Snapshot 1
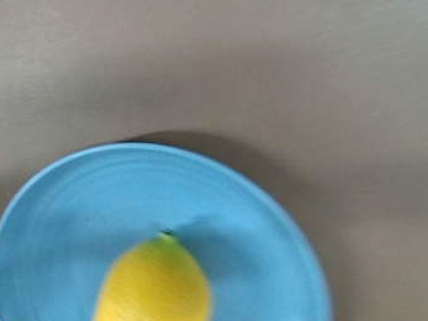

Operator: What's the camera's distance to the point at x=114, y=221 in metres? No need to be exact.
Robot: approximately 0.28m
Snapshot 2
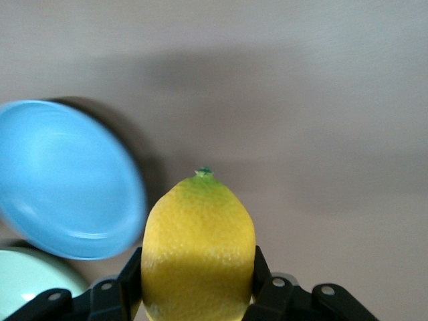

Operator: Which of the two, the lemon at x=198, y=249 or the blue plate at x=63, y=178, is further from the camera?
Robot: the blue plate
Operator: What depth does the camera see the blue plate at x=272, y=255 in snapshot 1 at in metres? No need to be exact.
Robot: approximately 0.26m
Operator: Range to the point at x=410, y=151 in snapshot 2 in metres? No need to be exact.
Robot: approximately 0.23m
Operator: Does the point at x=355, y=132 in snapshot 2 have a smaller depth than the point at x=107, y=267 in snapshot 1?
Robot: yes
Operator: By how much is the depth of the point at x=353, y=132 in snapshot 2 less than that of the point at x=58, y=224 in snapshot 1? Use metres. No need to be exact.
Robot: 0.05m
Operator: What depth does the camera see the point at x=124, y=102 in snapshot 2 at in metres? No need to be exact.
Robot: approximately 0.27m
